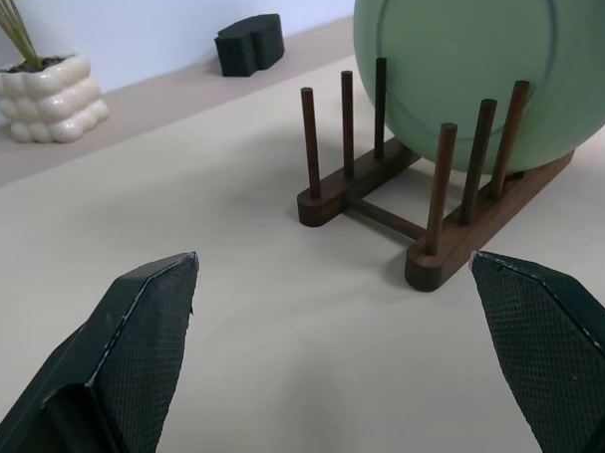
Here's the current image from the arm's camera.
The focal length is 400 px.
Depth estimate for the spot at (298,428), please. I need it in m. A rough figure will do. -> It's about 0.16 m away.
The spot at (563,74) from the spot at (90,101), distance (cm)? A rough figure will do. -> The distance is about 49 cm.
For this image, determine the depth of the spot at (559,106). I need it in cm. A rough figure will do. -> That's 21 cm.
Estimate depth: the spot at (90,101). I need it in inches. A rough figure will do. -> The spot at (90,101) sits about 19 in away.
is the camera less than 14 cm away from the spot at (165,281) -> Yes.
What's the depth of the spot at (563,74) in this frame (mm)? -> 204 mm from the camera.
